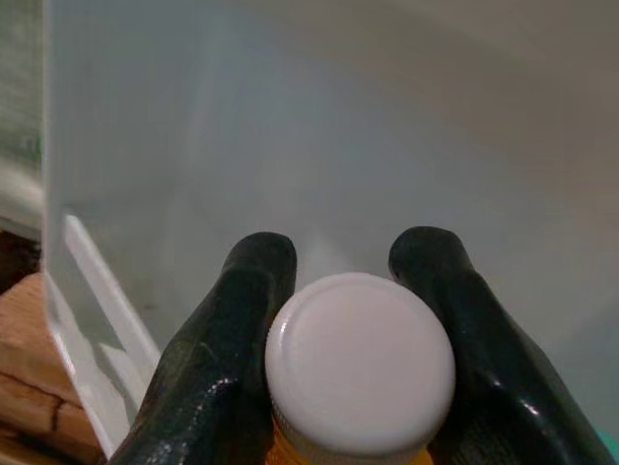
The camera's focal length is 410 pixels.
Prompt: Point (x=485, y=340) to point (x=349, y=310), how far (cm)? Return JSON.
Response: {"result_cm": 2}

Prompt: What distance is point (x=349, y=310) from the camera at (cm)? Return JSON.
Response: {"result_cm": 7}

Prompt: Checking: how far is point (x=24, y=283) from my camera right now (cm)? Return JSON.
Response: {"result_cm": 46}

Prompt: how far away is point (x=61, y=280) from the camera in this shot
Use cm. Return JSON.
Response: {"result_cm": 30}

